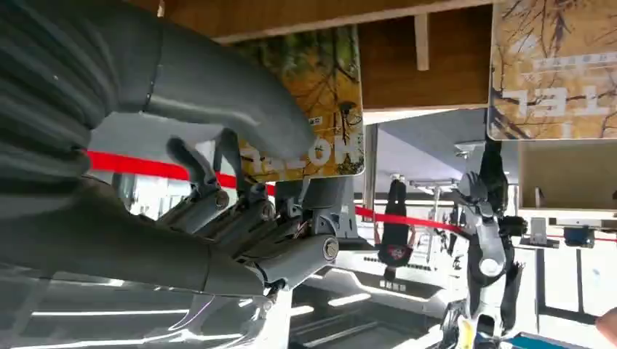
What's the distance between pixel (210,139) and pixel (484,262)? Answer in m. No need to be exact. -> 3.14 m
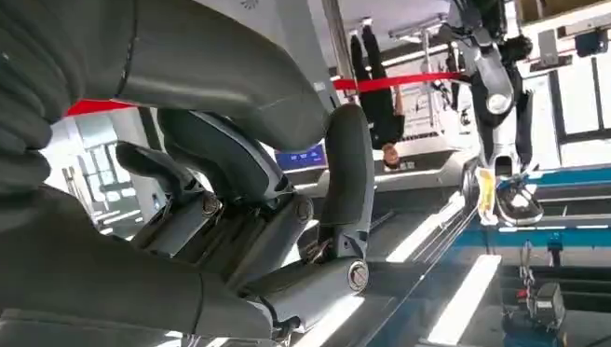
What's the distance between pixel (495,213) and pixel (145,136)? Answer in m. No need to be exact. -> 2.98 m
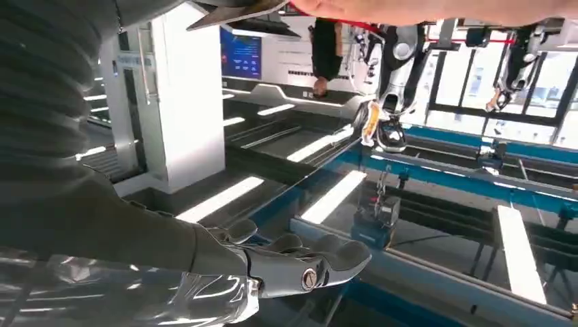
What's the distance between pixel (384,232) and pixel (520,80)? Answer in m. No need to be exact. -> 2.58 m
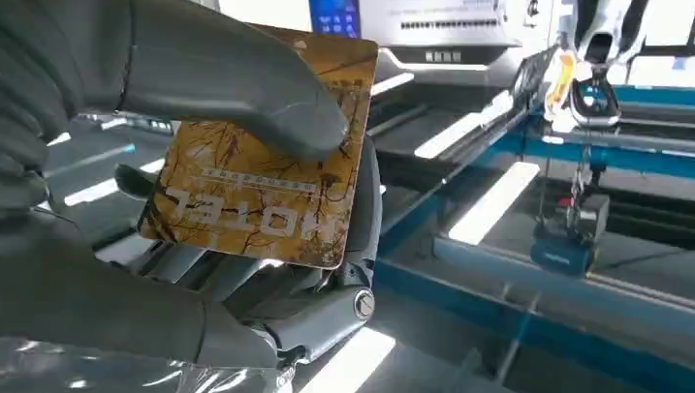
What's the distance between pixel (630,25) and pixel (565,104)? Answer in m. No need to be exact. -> 0.40 m
